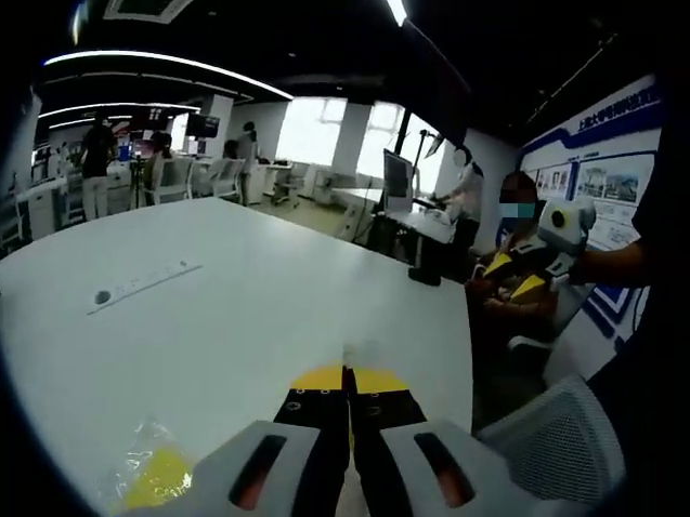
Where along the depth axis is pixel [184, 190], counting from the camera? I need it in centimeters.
About 197.5 centimeters

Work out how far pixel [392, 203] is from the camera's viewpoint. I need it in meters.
About 0.849 meters

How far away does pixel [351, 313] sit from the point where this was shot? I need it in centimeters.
About 41.8 centimeters

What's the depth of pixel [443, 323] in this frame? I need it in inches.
About 17.3 inches

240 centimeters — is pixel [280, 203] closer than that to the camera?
No

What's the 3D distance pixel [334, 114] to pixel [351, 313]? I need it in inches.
About 216.2 inches

